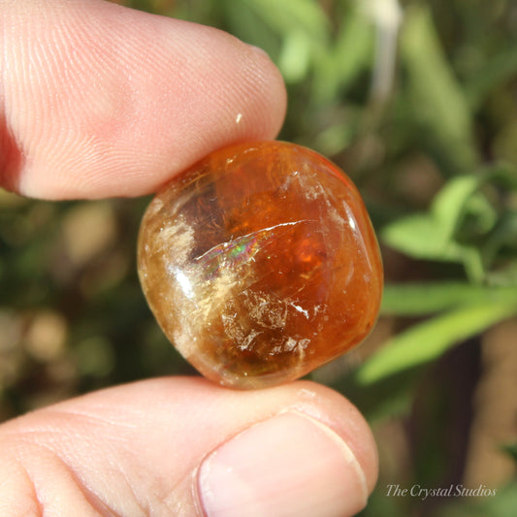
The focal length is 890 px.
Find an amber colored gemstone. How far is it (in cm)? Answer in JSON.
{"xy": [260, 264], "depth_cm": 10.5}
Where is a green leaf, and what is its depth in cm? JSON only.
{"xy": [436, 91], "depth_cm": 15.6}
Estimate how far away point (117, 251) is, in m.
0.183
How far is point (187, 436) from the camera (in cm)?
11.3
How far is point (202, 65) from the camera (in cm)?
11.5
